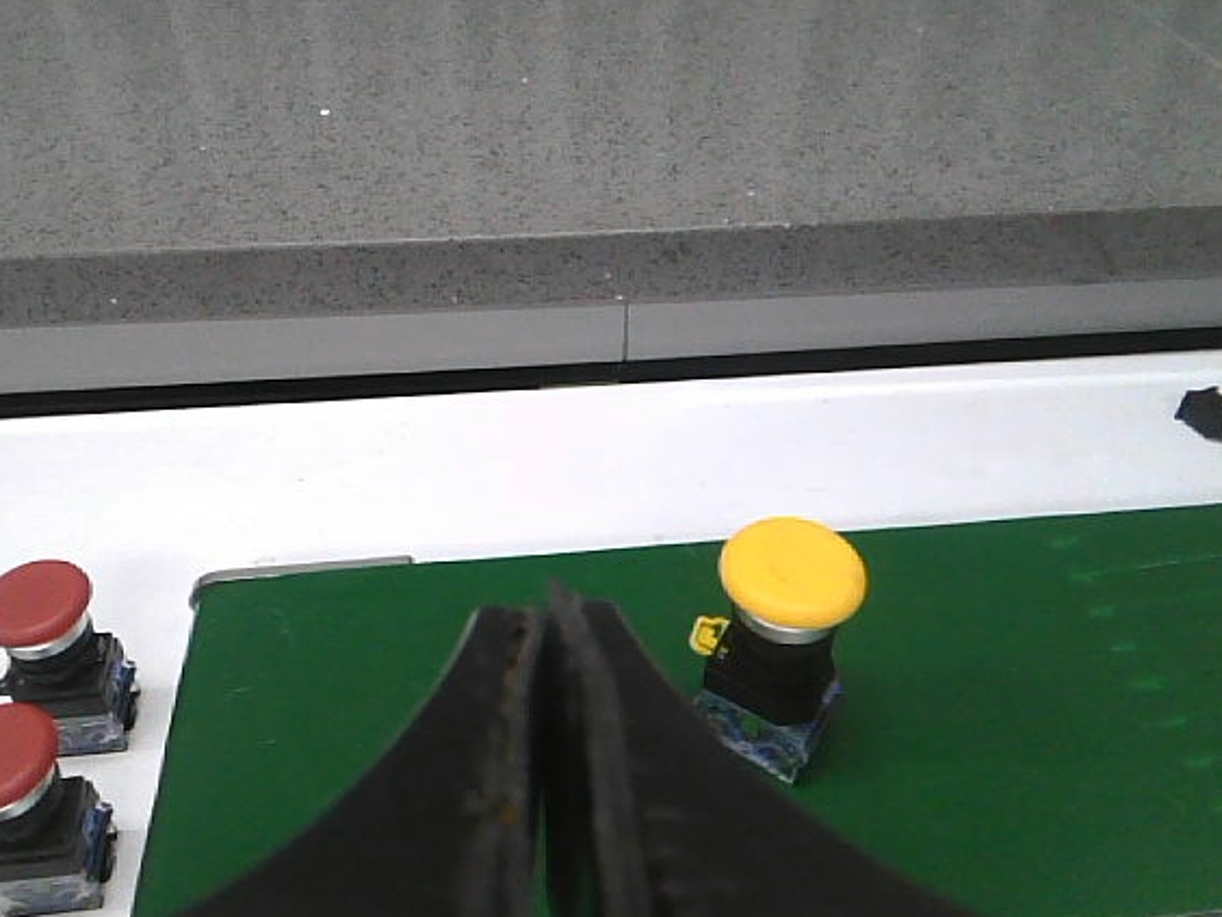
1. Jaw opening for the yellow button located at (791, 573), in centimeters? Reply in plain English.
Edge to edge, the yellow button located at (791, 573) spans 3.9 cm.
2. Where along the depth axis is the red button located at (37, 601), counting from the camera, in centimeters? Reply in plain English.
In this image, the depth of the red button located at (37, 601) is roughly 36.7 cm.
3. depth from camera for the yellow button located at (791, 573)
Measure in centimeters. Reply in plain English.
The yellow button located at (791, 573) has a depth from the camera of 28.9 cm.
